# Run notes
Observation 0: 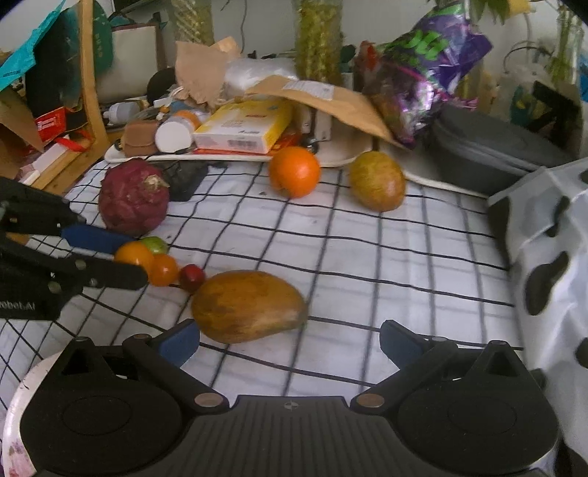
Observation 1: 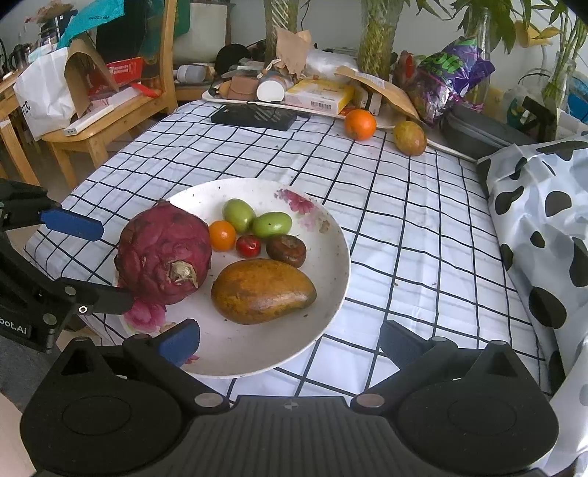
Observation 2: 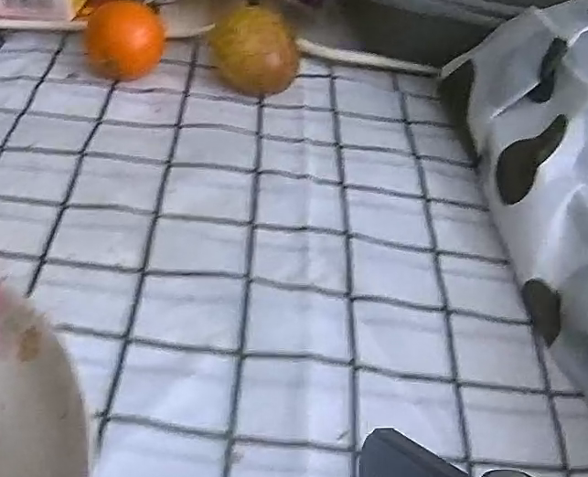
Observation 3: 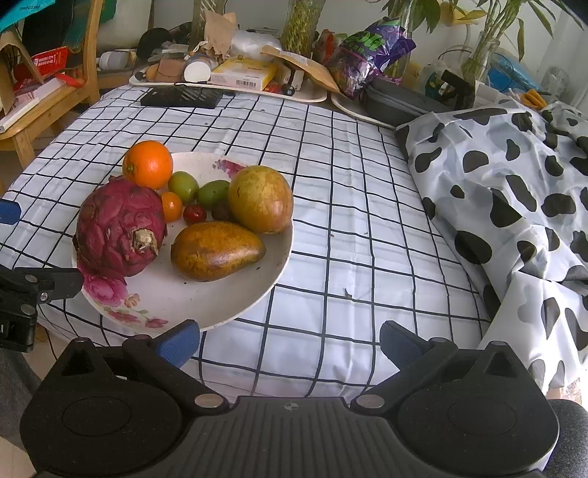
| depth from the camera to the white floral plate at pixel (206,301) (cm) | 21.1 |
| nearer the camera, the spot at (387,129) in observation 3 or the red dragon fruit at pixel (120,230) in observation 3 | red dragon fruit at pixel (120,230) in observation 3 |
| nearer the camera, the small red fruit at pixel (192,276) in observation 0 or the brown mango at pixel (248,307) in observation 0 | brown mango |
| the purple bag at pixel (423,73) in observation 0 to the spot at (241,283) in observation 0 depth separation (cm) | 7.3 |
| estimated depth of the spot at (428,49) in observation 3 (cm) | 78.1 |
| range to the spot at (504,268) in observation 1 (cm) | 25.6 |
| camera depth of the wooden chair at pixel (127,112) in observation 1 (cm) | 65.6 |
